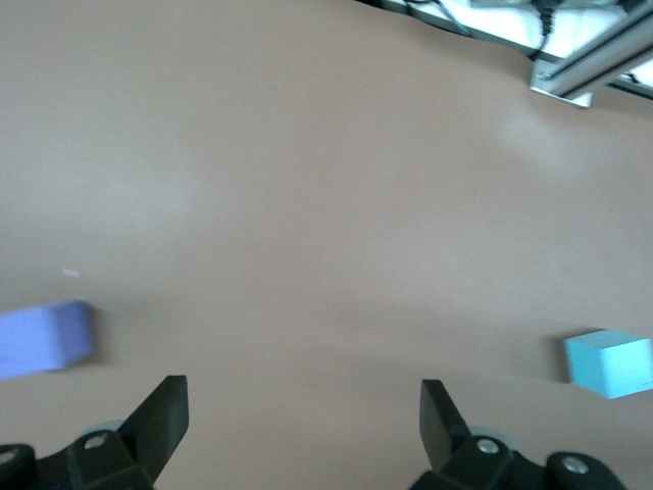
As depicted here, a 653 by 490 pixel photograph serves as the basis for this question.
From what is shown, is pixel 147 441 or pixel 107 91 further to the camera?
pixel 107 91

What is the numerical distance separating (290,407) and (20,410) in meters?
0.29

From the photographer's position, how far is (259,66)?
0.46 meters

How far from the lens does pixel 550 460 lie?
99 millimetres

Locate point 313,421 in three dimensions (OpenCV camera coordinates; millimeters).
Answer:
(-19, 203, 465)

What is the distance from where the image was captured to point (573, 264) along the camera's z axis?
0.51 m

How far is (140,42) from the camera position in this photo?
44.5 cm

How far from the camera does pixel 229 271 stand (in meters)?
0.46

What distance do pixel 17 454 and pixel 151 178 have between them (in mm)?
393

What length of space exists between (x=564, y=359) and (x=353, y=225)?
0.33m

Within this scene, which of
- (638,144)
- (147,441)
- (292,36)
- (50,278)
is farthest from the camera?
(638,144)

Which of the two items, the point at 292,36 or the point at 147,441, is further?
the point at 292,36

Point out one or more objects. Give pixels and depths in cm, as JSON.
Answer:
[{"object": "aluminium rail", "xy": [597, 66], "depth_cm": 41.5}, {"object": "light blue block", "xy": [610, 363], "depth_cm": 44.9}]

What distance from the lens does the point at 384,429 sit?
1.560 feet

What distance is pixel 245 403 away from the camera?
456 mm

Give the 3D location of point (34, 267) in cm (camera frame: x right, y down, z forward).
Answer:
(-32.4, 2.0, 43.0)

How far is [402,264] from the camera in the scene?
48.0 cm

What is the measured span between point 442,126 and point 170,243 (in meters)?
0.35
